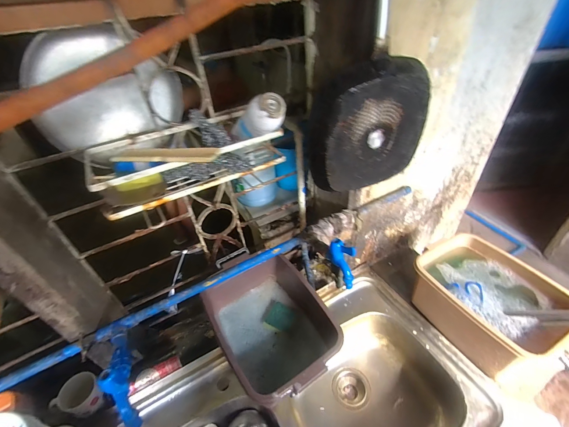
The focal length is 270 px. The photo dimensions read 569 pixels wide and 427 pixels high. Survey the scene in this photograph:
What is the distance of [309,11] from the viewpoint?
577mm

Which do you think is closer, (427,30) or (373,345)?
(427,30)

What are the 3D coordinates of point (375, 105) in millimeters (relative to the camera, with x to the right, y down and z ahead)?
(171, -204, 515)

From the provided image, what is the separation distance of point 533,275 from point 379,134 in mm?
560

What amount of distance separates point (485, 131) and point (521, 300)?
19.81 inches

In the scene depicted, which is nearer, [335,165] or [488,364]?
[335,165]

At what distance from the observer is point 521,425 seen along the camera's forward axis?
0.795 metres

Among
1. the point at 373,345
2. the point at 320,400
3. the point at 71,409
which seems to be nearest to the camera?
the point at 71,409

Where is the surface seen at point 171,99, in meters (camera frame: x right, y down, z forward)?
(-0.250, -0.254, 0.605)

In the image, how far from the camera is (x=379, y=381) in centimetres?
81.2

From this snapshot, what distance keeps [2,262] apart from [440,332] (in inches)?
37.65

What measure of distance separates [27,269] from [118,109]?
34.8 cm

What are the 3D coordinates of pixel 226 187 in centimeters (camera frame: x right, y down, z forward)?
(-14.9, -6.7, 70.3)

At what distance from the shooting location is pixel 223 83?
5.281 ft

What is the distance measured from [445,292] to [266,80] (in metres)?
1.457

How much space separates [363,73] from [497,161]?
2.129 m

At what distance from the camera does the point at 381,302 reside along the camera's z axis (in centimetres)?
85.1

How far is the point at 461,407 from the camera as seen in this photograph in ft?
2.130

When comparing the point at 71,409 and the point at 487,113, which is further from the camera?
the point at 487,113

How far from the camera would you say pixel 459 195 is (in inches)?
39.43

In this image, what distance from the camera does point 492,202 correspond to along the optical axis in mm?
2042

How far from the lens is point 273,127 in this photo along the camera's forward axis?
0.492 m

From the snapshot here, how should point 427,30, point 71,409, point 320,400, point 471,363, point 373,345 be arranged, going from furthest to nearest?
point 373,345 → point 320,400 → point 471,363 → point 71,409 → point 427,30
